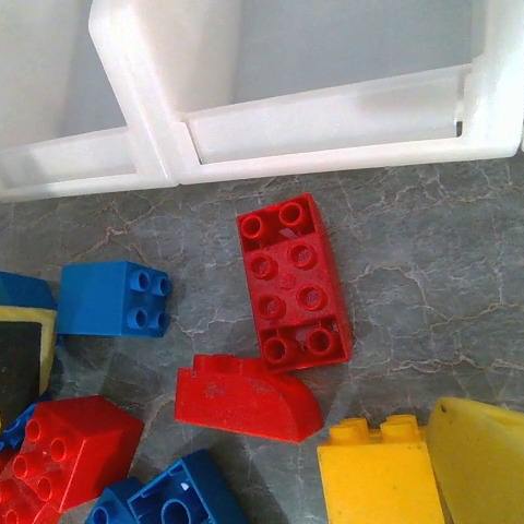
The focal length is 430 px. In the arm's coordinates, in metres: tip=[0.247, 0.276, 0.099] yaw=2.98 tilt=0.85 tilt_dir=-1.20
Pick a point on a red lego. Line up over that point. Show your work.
Red lego: pixel (228, 393)
Where the gripper would land: (302, 400)
Error right in the picture ≈ -0.024 m
Error up in the picture ≈ 0.001 m
Picture right, in the arm's axes = (cos(yaw), sin(yaw)) = (cos(2.98), sin(2.98)) = (-0.987, 0.161)
Picture up, in the arm's axes = (-sin(yaw), cos(yaw)) = (-0.161, -0.987)
Move = error right × picture right + error up × picture up = -0.024 × (-0.987, 0.161) + 0.001 × (-0.161, -0.987) = (0.024, -0.005) m
Goal = tip + move = (0.247, 0.276) + (0.024, -0.005) = (0.271, 0.271) m
Distance to move = √(0.024² + (-0.005)²) = 0.025 m
Lined up before moving (within 0.02 m)? 0.025 ≥ 0.02, so no
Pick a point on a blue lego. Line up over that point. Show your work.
Blue lego: pixel (112, 299)
Where the gripper would land: (302, 400)
Error right in the picture ≈ -0.077 m
Error up in the picture ≈ 0.038 m
Picture right, in the arm's axes = (cos(yaw), sin(yaw)) = (cos(2.98), sin(2.98)) = (-0.987, 0.161)
Picture up, in the arm's axes = (-sin(yaw), cos(yaw)) = (-0.161, -0.987)
Move = error right × picture right + error up × picture up = -0.077 × (-0.987, 0.161) + 0.038 × (-0.161, -0.987) = (0.070, -0.050) m
Goal = tip + move = (0.247, 0.276) + (0.070, -0.050) = (0.317, 0.226) m
Distance to move = √(0.070² + (-0.050)²) = 0.086 m
Lined up before moving (within 0.02 m)? 0.086 ≥ 0.02, so no
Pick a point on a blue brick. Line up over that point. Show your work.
Blue brick: pixel (6, 288)
Where the gripper would land: (302, 400)
Error right in the picture ≈ -0.151 m
Error up in the picture ≈ 0.049 m
Picture right, in the arm's axes = (cos(yaw), sin(yaw)) = (cos(2.98), sin(2.98)) = (-0.987, 0.161)
Picture up, in the arm's axes = (-sin(yaw), cos(yaw)) = (-0.161, -0.987)
Move = error right × picture right + error up × picture up = -0.151 × (-0.987, 0.161) + 0.049 × (-0.161, -0.987) = (0.141, -0.073) m
Goal = tip + move = (0.247, 0.276) + (0.141, -0.073) = (0.388, 0.203) m
Distance to move = √(0.141² + (-0.073)²) = 0.159 m
Lined up before moving (within 0.02 m)? 0.159 ≥ 0.02, so no
